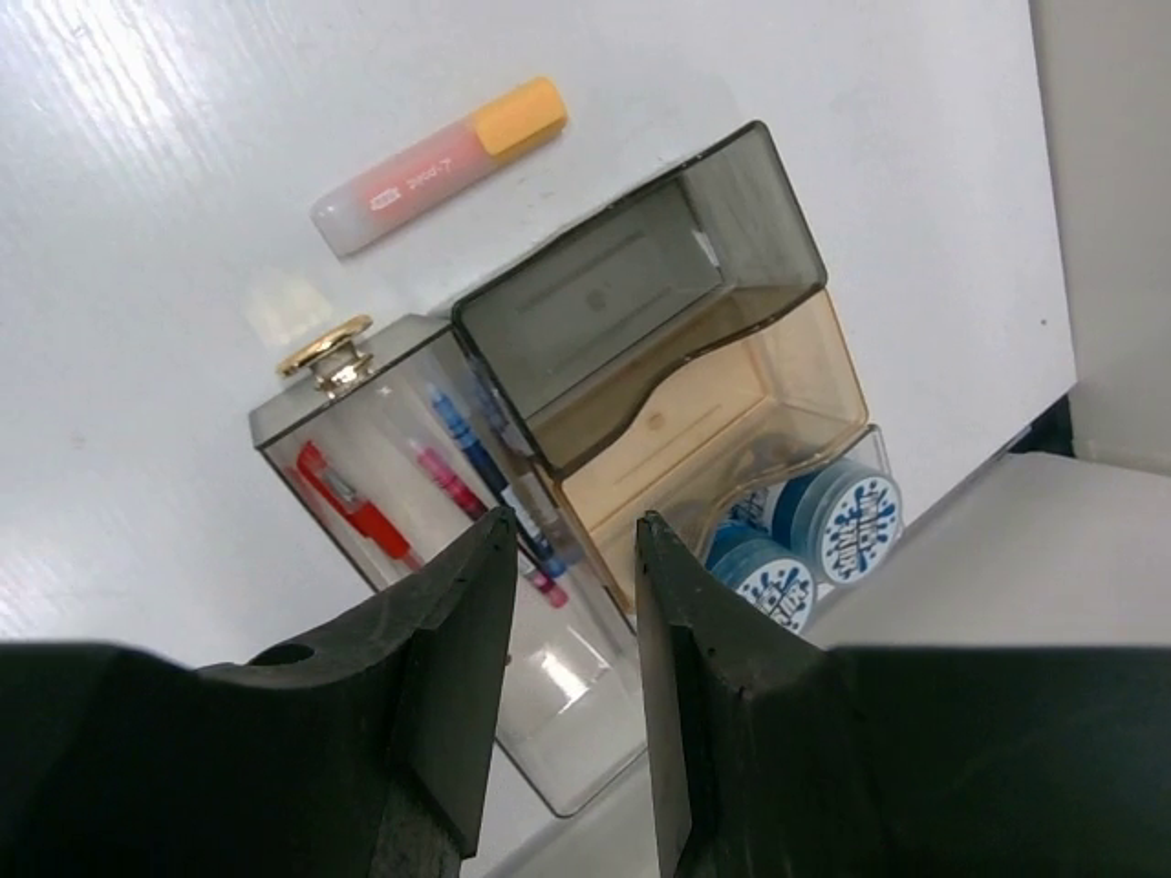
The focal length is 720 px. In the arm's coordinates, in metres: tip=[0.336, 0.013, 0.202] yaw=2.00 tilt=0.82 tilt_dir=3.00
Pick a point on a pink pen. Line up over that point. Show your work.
Pink pen: pixel (452, 485)
Where the gripper would land: (374, 398)
Error right in the image ≈ 0.032 m
Error up in the image ≈ -0.042 m
Image right, in the arm's axes = (cos(yaw), sin(yaw)) = (cos(2.00), sin(2.00)) = (-0.416, 0.909)
Image up, in the arm's axes = (-sin(yaw), cos(yaw)) = (-0.909, -0.416)
Move = error right · image right + error up · image up = 0.032 · (-0.416, 0.909) + (-0.042) · (-0.909, -0.416) = (0.025, 0.047) m
New position = tip + move = (0.336, 0.013) + (0.025, 0.047) = (0.361, 0.060) m
Distance to move = √(0.025² + 0.047²) = 0.053 m
Lined up before moving (within 0.02 m)? 0.053 ≥ 0.02, so no
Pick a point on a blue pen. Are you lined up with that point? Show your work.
Blue pen: pixel (461, 430)
Where the gripper would land: (374, 398)
Error right in the image ≈ 0.036 m
Error up in the image ≈ -0.017 m
Image right, in the arm's axes = (cos(yaw), sin(yaw)) = (cos(2.00), sin(2.00)) = (-0.416, 0.909)
Image up, in the arm's axes = (-sin(yaw), cos(yaw)) = (-0.909, -0.416)
Move = error right · image right + error up · image up = 0.036 · (-0.416, 0.909) + (-0.017) · (-0.909, -0.416) = (0.000, 0.040) m
New position = tip + move = (0.336, 0.013) + (0.000, 0.040) = (0.336, 0.053) m
Distance to move = √(0.000² + 0.040²) = 0.040 m
Lined up (within 0.02 m)? 0.040 ≥ 0.02, so no
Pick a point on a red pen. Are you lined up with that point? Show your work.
Red pen: pixel (363, 516)
Where the gripper would land: (374, 398)
Error right in the image ≈ -0.008 m
Error up in the image ≈ -0.051 m
Image right, in the arm's axes = (cos(yaw), sin(yaw)) = (cos(2.00), sin(2.00)) = (-0.416, 0.909)
Image up, in the arm's axes = (-sin(yaw), cos(yaw)) = (-0.909, -0.416)
Move = error right · image right + error up · image up = -0.008 · (-0.416, 0.909) + (-0.051) · (-0.909, -0.416) = (0.050, 0.014) m
New position = tip + move = (0.336, 0.013) + (0.050, 0.014) = (0.386, 0.027) m
Distance to move = √(0.050² + 0.014²) = 0.052 m
Lined up (within 0.02 m)? 0.052 ≥ 0.02, so no
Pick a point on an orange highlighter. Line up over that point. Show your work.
Orange highlighter: pixel (509, 127)
Where the gripper would land: (374, 398)
Error right in the image ≈ 0.059 m
Error up in the image ≈ 0.113 m
Image right, in the arm's axes = (cos(yaw), sin(yaw)) = (cos(2.00), sin(2.00)) = (-0.416, 0.909)
Image up, in the arm's axes = (-sin(yaw), cos(yaw)) = (-0.909, -0.416)
Move = error right · image right + error up · image up = 0.059 · (-0.416, 0.909) + 0.113 · (-0.909, -0.416) = (-0.127, 0.007) m
New position = tip + move = (0.336, 0.013) + (-0.127, 0.007) = (0.209, 0.020) m
Distance to move = √((-0.127)² + 0.007²) = 0.127 m
Lined up before moving (within 0.02 m)? 0.127 ≥ 0.02, so no
